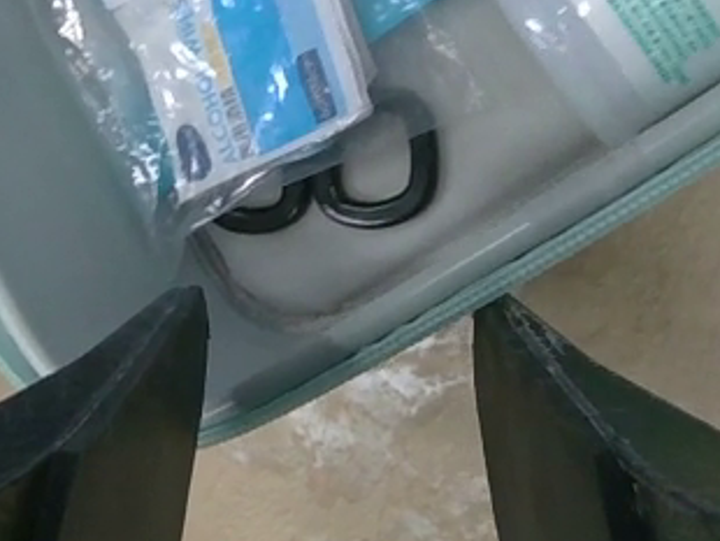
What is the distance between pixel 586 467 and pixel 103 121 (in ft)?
0.525

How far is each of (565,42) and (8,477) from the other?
11.6cm

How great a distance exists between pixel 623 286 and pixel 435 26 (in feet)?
0.239

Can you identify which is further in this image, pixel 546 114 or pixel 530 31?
pixel 546 114

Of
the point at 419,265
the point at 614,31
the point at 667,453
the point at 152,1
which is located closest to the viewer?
the point at 667,453

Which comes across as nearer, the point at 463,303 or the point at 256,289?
the point at 463,303

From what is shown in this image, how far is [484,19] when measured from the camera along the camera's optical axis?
20.4cm

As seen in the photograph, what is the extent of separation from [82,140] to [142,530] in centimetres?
12.4

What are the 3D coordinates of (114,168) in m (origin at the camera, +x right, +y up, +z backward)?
(-0.057, 0.024, -0.211)

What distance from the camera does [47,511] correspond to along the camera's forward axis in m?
0.073

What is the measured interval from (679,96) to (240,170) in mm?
95

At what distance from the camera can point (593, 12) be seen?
0.150m

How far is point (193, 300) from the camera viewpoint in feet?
0.454

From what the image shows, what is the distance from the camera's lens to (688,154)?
5.83 inches

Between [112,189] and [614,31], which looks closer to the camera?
[614,31]

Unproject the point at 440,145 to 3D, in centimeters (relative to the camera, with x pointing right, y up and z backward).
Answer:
(1.9, 3.0, -21.8)

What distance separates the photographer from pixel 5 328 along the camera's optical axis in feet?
0.562

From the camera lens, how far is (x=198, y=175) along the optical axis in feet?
0.676

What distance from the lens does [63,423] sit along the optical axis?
0.295ft

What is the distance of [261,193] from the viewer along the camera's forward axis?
20.6cm

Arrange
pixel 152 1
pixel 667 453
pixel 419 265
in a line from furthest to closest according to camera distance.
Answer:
pixel 419 265
pixel 152 1
pixel 667 453

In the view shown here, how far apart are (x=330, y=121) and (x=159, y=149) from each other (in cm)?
4.2

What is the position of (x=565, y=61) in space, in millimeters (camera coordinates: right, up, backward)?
(35, 36, -155)
